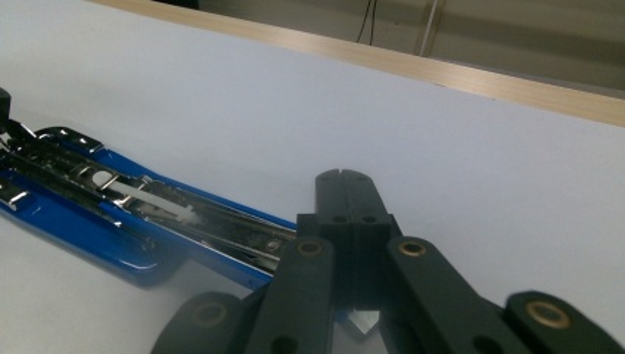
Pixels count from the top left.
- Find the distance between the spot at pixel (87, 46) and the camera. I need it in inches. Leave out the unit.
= 12.4
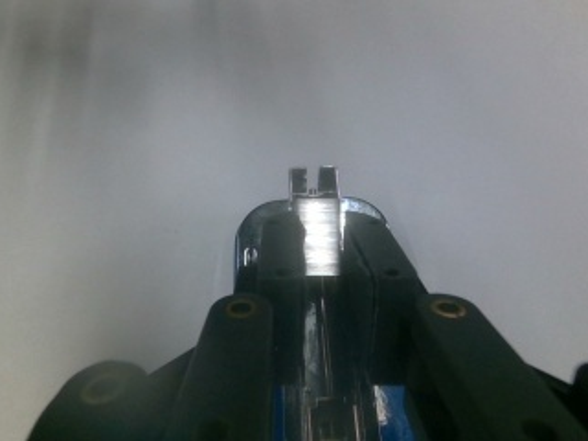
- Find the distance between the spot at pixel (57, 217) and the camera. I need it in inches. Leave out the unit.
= 6.4
